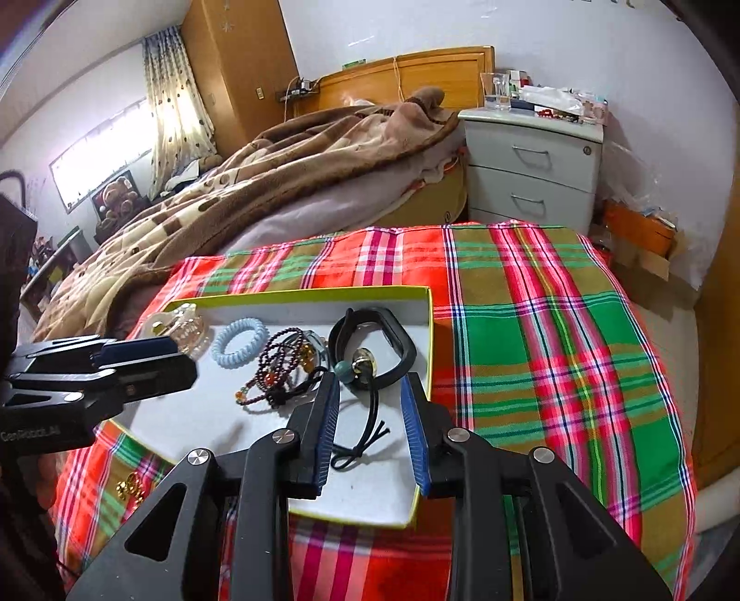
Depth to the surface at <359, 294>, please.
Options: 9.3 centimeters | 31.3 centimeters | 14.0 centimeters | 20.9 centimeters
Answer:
20.9 centimeters
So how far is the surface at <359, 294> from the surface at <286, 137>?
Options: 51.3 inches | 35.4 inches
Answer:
51.3 inches
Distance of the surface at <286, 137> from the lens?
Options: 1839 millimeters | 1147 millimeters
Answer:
1147 millimeters
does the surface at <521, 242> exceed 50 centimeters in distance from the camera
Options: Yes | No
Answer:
No
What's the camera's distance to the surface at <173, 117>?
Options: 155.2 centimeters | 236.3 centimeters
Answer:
155.2 centimeters
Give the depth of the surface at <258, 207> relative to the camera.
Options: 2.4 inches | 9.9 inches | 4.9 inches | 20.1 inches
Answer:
20.1 inches
